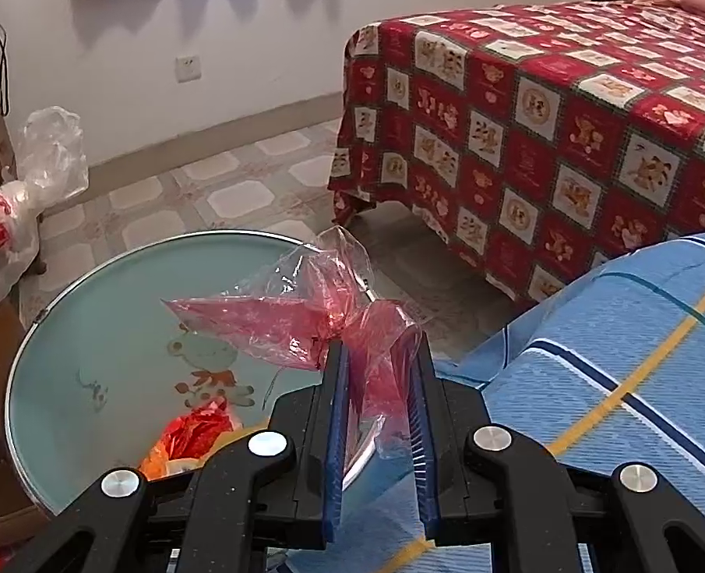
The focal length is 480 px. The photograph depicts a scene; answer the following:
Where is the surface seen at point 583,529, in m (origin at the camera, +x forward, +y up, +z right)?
(0.064, -0.040, 0.036)

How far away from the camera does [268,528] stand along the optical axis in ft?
0.222

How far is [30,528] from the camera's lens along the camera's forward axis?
618mm

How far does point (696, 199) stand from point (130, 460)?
656mm

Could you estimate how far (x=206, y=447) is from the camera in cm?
35.2

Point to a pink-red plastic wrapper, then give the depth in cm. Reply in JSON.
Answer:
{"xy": [292, 324], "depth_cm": 15.5}

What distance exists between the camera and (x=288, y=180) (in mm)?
1559

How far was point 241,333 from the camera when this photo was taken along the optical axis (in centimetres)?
16.6

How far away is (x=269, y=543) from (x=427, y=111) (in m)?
0.892

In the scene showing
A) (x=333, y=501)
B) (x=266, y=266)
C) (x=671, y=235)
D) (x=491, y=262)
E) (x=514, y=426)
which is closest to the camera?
(x=333, y=501)

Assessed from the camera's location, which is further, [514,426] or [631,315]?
[631,315]

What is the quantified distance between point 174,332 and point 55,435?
0.436ft

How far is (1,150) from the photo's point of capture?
3.492ft

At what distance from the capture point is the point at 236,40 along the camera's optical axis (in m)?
1.528

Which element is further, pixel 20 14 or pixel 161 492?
pixel 20 14

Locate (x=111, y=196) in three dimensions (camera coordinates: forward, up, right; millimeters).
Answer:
(1540, 298, -864)

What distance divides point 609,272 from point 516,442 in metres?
0.222

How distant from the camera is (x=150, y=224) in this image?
140.4cm
